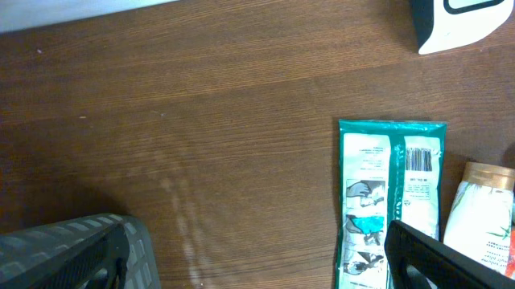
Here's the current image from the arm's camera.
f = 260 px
<question>Measuring in pixels up from the bottom edge of the photo, is the barcode at a greater height than the bottle at pixel column 478, row 231?</question>
<answer>Yes</answer>
<question>Does nudging the green packet at pixel column 392, row 151 on its right side, as the camera sees it, move it closer or farther, relative to the bottle at pixel column 478, row 231?</question>
<answer>Farther</answer>
<question>If you cut the photo vertically between the green packet at pixel column 392, row 151 and the bottle at pixel column 478, row 231, would the bottle at pixel column 478, row 231 be on the right-hand piece?</question>
<answer>Yes</answer>
